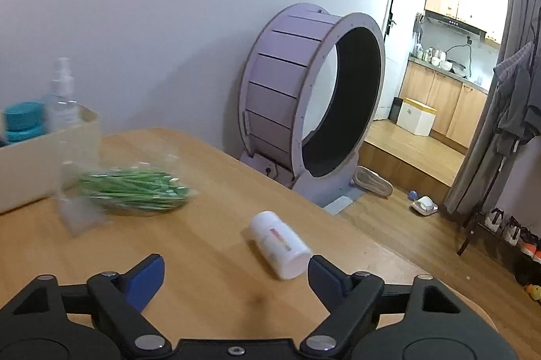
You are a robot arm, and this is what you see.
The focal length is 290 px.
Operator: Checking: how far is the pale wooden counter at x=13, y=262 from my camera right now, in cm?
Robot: 19
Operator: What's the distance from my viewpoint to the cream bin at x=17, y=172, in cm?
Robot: 22
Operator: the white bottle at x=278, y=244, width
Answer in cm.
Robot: 3
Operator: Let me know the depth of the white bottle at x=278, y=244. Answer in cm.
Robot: 23
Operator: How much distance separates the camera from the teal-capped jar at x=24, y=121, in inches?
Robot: 9
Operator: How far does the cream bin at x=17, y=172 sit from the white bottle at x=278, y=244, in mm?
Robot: 252
